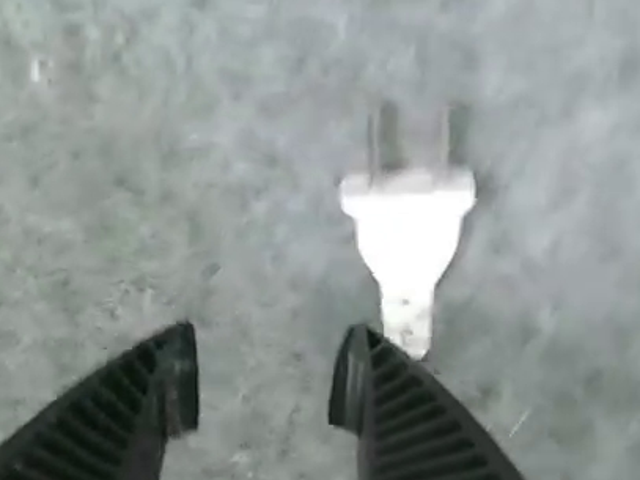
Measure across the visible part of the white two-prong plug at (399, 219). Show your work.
Real size ≈ 2.7 cm
Opposite edges: (340, 201), (460, 239)
Apparent size = √((460 - 340)² + (239 - 201)²) = 126 px
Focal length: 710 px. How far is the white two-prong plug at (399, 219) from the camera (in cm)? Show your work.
Distance from the camera = focal length × real size / apparent size = 710 × 2.7 / 126 = 15.2 cm
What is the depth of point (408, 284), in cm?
15.9
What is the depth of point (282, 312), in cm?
16.6
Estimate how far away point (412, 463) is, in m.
0.09
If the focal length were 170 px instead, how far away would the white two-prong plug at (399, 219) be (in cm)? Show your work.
Distance from the camera = focal length × real size / apparent size = 170 × 2.7 / 126 = 3.6 cm
